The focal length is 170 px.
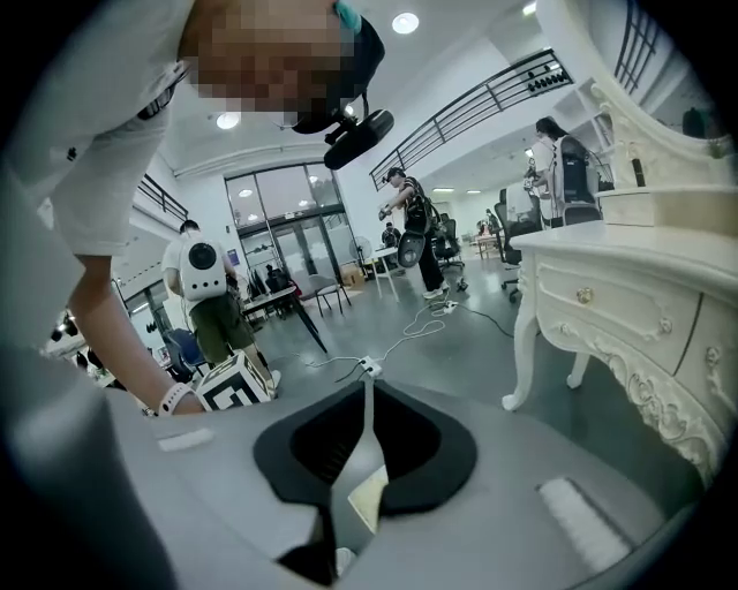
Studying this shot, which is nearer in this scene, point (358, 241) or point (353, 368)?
point (353, 368)

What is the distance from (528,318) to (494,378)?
581mm

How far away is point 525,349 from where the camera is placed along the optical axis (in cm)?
45.1

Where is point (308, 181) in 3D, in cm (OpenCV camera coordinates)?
(-187.2, -349.3, 483.2)

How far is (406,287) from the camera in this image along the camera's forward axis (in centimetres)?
309.9

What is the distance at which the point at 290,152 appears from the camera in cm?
420.2

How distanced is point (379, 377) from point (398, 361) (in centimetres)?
19.2

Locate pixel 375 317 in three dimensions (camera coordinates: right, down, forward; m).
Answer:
(0.088, 0.310, 2.206)

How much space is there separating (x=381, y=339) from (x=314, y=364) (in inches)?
26.06

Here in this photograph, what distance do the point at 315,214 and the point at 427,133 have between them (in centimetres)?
379.9

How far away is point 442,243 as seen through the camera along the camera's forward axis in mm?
3055

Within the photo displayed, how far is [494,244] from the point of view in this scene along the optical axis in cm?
357.7

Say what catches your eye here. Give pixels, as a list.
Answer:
- dressing table (623, 299)

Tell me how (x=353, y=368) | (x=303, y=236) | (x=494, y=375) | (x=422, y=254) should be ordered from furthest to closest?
(x=303, y=236) → (x=422, y=254) → (x=353, y=368) → (x=494, y=375)

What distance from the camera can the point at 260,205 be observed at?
4.275 meters

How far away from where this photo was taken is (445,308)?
1757mm

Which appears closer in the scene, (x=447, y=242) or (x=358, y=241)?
(x=447, y=242)

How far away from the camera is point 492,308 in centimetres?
146.5
